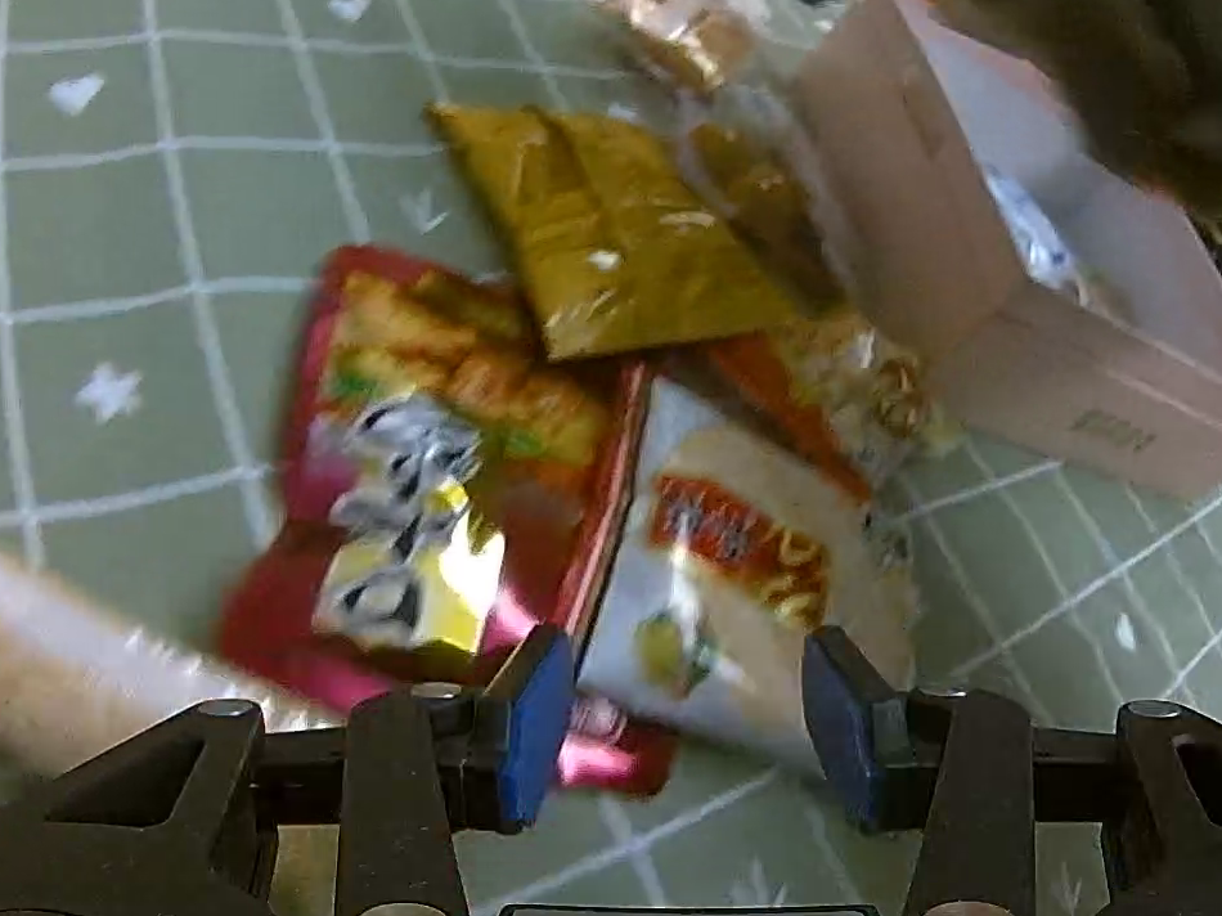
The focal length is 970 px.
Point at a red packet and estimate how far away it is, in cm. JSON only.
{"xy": [455, 474], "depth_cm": 19.6}
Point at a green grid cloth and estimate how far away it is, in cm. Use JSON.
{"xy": [140, 79], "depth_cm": 23.2}
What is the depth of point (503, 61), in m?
0.325
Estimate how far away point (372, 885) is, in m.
0.065
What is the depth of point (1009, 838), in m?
0.071
